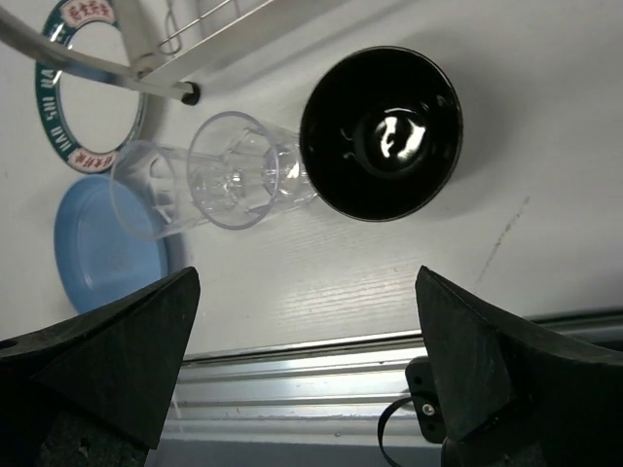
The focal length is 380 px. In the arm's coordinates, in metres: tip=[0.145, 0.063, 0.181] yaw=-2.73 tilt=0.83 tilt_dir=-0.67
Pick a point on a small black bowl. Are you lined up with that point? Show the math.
Small black bowl: at (382, 134)
Spot straight below the gripper: (417, 222)
Gap right in the image ≈ -0.027 m
Gap up in the image ≈ 0.068 m
Image right, in the arm's axes = (cos(yaw), sin(yaw)) = (cos(-2.73), sin(-2.73)) = (-0.916, -0.400)
Image up, in the arm's axes = (-sin(yaw), cos(yaw)) = (0.400, -0.916)
Move = gap right * image right + gap up * image up = -0.027 * (-0.916, -0.400) + 0.068 * (0.400, -0.916) = (0.052, -0.051) m
Target = tip + move = (0.145, 0.063) + (0.052, -0.051) = (0.197, 0.012) m
Distance to move = sqrt(0.052^2 + (-0.051)^2) = 0.073 m
Lined up (within 0.02 m)? 0.073 >= 0.02, so no
